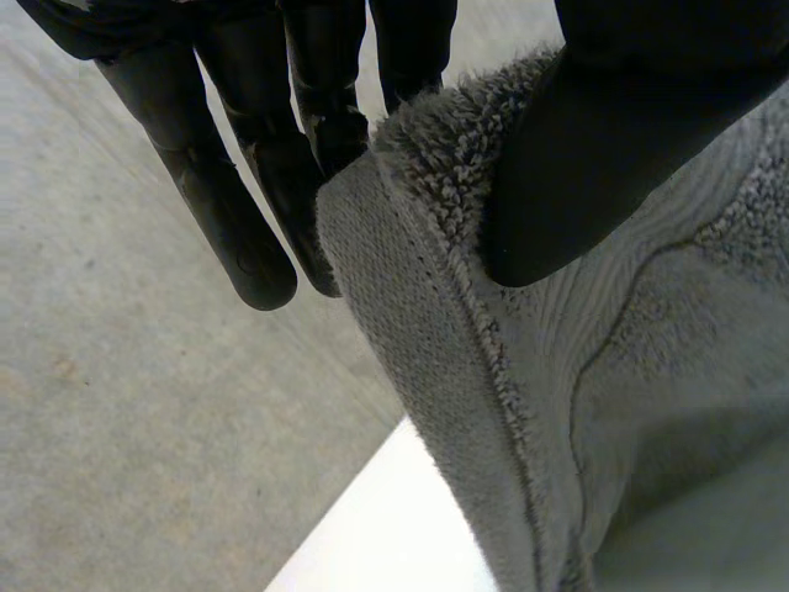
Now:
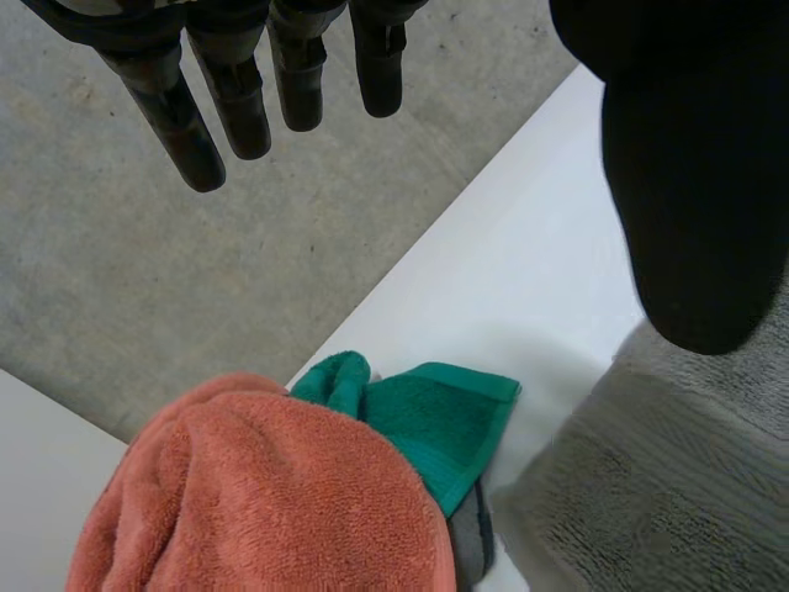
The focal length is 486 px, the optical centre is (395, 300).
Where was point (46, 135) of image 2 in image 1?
[21, 405]
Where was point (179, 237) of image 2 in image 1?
[132, 491]
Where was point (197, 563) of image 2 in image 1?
out of view
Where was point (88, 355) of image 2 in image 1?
out of view
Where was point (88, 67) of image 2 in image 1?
[74, 347]
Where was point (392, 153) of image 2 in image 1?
[332, 403]
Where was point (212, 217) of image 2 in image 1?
[167, 470]
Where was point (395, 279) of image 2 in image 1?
[336, 519]
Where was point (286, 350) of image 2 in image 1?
out of view
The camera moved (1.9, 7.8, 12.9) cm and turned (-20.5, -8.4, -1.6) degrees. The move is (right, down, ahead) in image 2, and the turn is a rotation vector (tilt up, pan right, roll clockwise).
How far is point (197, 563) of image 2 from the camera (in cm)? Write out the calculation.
Same point in image 1: out of view, so can't triangulate
Depth ≈ 20.5 cm
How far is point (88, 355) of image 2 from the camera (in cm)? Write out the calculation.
Same point in image 1: out of view, so can't triangulate
Depth ≈ 61.1 cm
